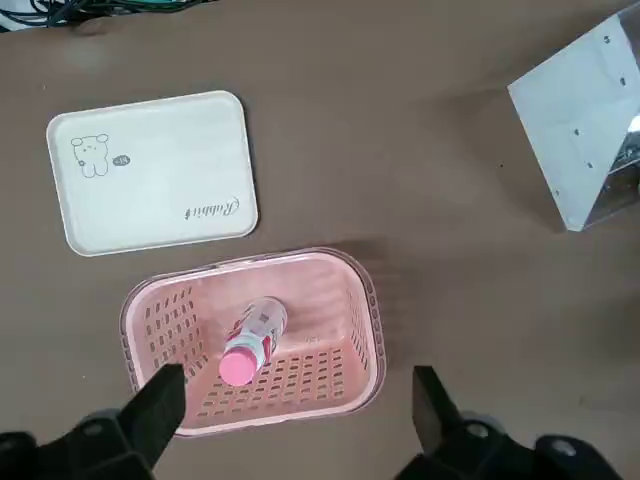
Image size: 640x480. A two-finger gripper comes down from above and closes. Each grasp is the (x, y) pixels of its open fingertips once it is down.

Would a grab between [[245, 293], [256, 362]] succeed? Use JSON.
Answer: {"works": false, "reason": "finger_hits_object"}

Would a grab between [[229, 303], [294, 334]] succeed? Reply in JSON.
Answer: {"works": false, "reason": "misses"}

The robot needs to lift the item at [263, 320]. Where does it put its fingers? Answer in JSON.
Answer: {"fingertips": [[221, 336], [272, 365]]}

